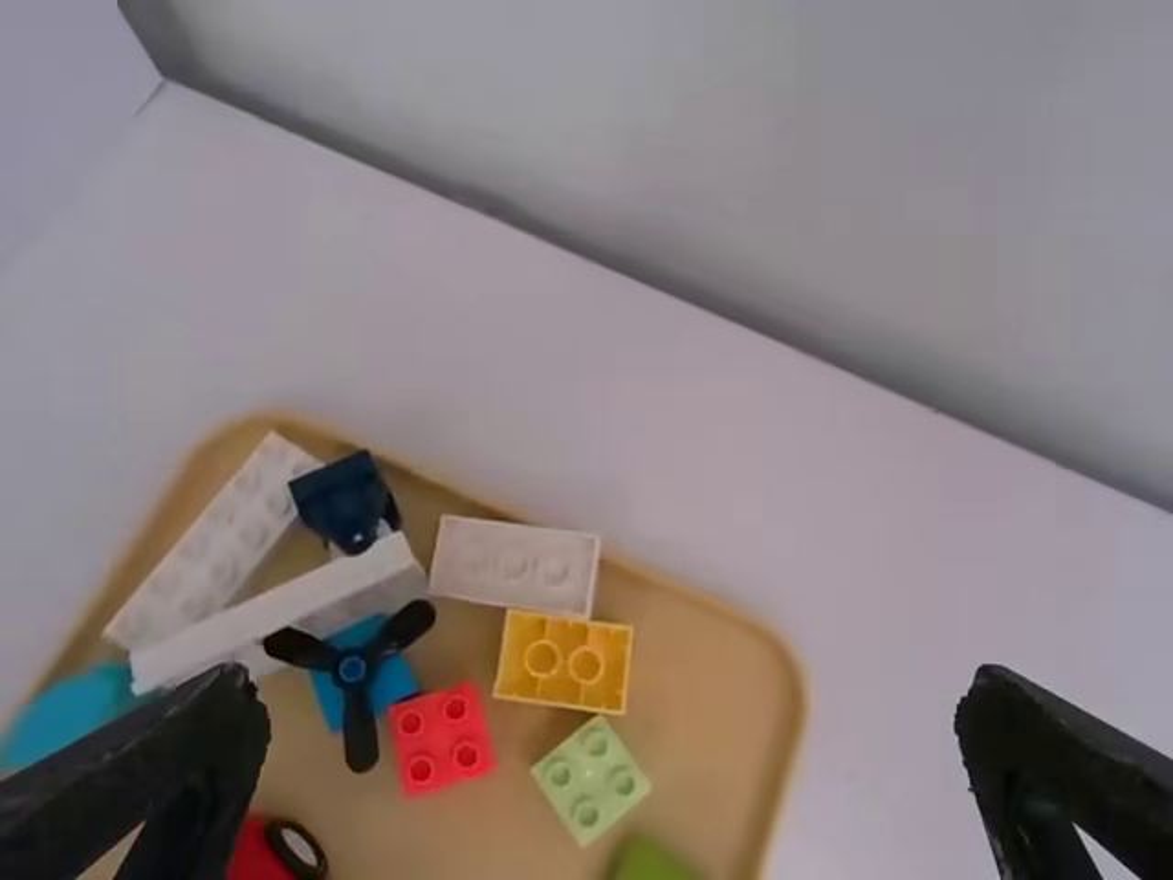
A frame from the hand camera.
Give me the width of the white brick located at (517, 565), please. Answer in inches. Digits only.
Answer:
1.3
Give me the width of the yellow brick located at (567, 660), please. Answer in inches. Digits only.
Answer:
1.2
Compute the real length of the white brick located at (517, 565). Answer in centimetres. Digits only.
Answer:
6.5
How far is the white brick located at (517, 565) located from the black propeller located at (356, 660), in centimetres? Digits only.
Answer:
6.8
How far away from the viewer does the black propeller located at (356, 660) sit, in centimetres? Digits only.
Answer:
25.7
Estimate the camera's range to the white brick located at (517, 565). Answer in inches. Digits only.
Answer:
11.1
